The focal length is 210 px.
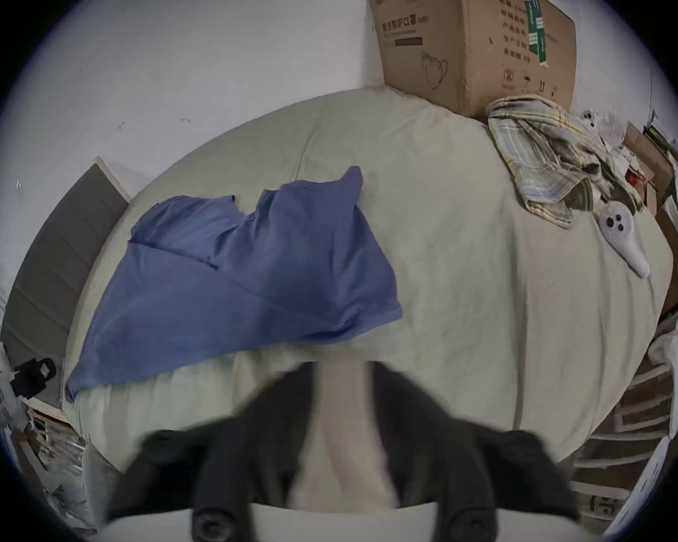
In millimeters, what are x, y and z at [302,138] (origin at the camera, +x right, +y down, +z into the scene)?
(-81, -291, 408)

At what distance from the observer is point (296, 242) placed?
0.651 ft

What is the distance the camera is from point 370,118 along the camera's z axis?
16.28 inches

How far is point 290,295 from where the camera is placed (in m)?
0.172

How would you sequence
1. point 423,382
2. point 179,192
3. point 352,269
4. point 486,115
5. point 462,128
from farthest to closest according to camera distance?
point 179,192 → point 486,115 → point 462,128 → point 352,269 → point 423,382

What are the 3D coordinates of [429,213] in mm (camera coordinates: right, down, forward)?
(96, -62, 210)

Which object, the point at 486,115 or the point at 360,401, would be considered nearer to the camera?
the point at 360,401

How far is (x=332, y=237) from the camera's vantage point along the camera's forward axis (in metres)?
0.197

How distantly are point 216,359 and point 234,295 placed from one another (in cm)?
6.0

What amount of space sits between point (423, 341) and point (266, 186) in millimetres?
305

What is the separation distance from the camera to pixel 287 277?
0.592 ft

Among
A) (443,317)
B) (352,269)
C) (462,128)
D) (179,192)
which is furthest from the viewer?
(179,192)

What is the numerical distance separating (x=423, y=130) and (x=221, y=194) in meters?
0.404

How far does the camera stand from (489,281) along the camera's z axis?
0.154 meters

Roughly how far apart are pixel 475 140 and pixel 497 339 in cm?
36.0

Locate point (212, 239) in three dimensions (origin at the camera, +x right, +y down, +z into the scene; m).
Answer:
(-0.161, -0.041, 0.241)

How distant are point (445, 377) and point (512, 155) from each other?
0.359 m

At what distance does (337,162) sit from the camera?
30.8cm

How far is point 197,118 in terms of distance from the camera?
2.202 ft

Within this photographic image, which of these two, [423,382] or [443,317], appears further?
[443,317]

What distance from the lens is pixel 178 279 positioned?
0.206 meters

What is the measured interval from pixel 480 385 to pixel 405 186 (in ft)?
0.739

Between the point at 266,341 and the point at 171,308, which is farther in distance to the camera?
the point at 171,308
